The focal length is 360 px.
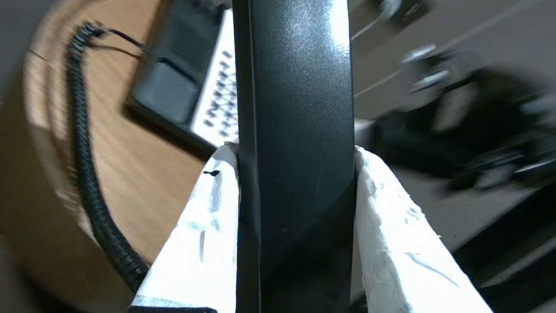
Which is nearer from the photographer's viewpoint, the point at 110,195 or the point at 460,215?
the point at 110,195

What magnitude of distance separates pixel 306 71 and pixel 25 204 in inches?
12.30

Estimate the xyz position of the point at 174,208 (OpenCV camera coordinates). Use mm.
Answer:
(-106, 54, 366)

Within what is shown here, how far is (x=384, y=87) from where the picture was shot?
1.117m

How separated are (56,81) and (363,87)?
3.150 feet

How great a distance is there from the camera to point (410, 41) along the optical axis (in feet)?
3.159

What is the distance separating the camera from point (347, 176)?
122mm

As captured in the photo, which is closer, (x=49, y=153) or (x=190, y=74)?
(x=49, y=153)

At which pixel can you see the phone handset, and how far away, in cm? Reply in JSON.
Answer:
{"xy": [294, 109], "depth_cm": 11.9}

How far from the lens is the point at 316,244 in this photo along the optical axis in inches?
4.80

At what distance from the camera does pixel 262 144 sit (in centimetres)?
11.6

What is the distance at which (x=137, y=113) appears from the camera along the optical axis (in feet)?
1.219

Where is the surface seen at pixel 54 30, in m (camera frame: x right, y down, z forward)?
(-0.210, -0.119, 0.336)

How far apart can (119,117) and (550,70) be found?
0.888 metres

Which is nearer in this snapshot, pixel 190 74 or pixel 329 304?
pixel 329 304

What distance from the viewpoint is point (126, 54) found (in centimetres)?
39.4

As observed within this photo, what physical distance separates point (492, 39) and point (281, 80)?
0.985m

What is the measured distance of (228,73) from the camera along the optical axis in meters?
0.446
